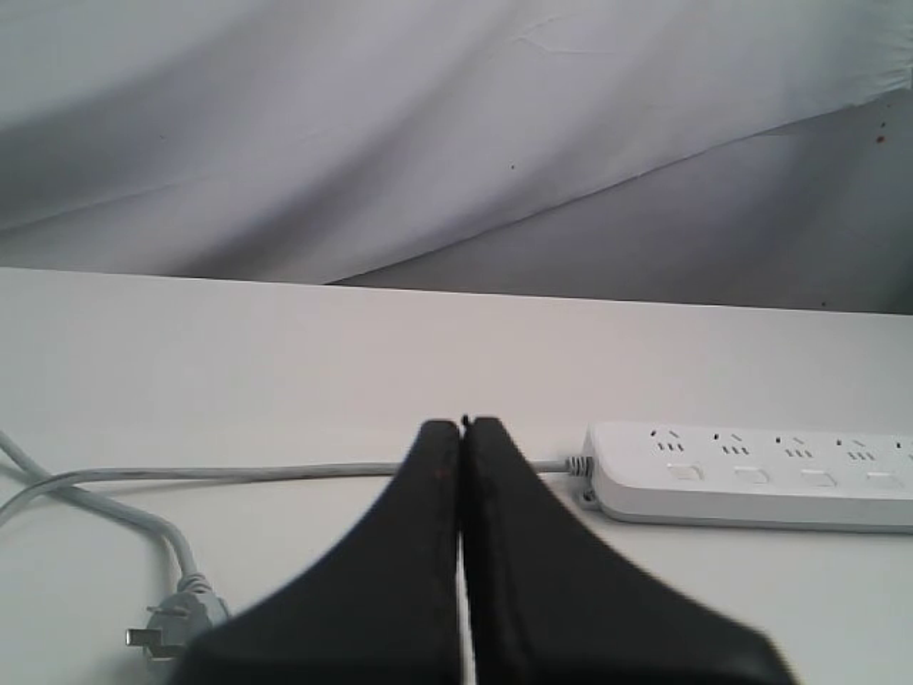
Is the power strip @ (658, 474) inside 6 inches of the manipulator's finger tips? (Y/N)
N
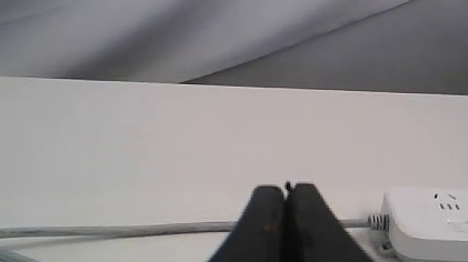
Is the power strip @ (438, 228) inside 20 inches of the manipulator's finger tips? (Y/N)
Y
